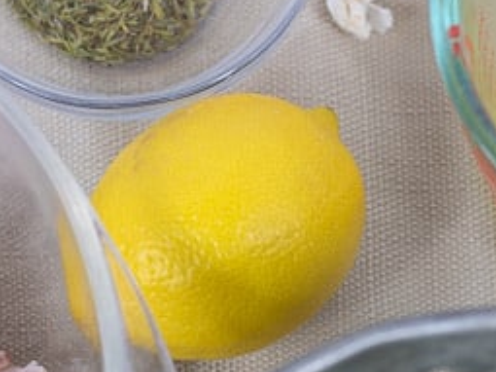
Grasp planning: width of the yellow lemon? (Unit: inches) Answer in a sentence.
Edge to edge, the yellow lemon spans 2.5 in.
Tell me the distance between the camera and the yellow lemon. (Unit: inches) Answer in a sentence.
The camera sees the yellow lemon at a depth of 22.6 in.
